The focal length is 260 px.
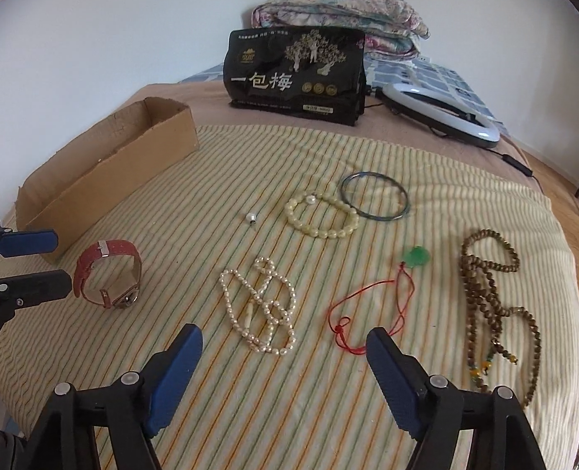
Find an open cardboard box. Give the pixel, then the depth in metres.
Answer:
[112, 176], 0.232 metres

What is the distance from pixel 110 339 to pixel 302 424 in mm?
157

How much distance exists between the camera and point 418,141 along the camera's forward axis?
0.332 meters

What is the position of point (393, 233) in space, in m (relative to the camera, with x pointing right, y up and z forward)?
(0.091, 0.003, 0.214)

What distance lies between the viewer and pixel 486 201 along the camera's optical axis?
24.0 cm

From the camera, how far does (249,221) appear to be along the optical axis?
22.7 centimetres

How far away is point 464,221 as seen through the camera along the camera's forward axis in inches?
8.65

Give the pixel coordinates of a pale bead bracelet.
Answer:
(321,216)

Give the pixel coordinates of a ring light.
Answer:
[442, 114]

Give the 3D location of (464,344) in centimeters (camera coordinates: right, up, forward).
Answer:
(13.0, -7.7, 14.6)

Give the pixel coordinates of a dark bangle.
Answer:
(376, 201)

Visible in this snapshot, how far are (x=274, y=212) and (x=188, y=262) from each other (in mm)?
88

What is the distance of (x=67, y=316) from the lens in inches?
6.52

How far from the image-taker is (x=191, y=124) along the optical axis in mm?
289

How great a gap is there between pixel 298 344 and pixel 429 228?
159 millimetres

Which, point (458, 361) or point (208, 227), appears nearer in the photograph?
point (458, 361)

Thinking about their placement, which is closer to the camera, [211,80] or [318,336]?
[318,336]

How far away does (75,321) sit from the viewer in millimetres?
163

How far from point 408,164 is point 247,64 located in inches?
11.93

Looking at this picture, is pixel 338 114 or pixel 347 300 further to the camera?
pixel 338 114

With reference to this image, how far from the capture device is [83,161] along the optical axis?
0.309 m

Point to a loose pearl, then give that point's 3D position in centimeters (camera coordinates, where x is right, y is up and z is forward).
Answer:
(251,218), at (-3.3, 1.5, 22.4)

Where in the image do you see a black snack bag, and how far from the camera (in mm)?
(296, 72), 344 mm
